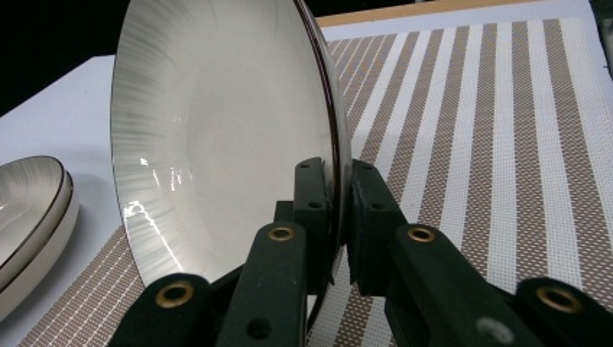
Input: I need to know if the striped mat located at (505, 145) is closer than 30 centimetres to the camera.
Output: yes
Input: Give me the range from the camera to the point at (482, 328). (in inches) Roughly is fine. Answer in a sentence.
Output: From the viewpoint of this photo, the point at (482, 328) is 2 inches away.
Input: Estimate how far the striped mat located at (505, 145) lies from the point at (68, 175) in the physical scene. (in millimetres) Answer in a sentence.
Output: The point at (68, 175) and the striped mat located at (505, 145) are 304 millimetres apart.
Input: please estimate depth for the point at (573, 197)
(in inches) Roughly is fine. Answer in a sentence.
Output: The point at (573, 197) lies at roughly 6 inches from the camera.
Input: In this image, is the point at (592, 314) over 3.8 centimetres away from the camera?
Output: yes
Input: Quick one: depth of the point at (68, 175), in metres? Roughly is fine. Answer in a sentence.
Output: The range from the camera to the point at (68, 175) is 0.24 metres.
